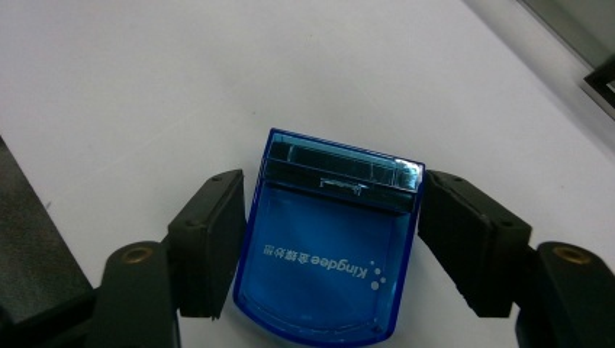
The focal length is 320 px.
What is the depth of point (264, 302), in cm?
9.2
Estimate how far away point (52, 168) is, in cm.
11.4
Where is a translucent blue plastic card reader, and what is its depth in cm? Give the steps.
Position in the image: (321, 274)
Edge pixels: (248, 227), (406, 260)
Apparent size = √((406 - 248)² + (260 - 227)²) = 161 px
True size ≈ 4.5 cm
Distance from the camera = focal length × true size / apparent size = 320 × 4.5 / 161 = 8.9 cm
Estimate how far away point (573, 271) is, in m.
0.057
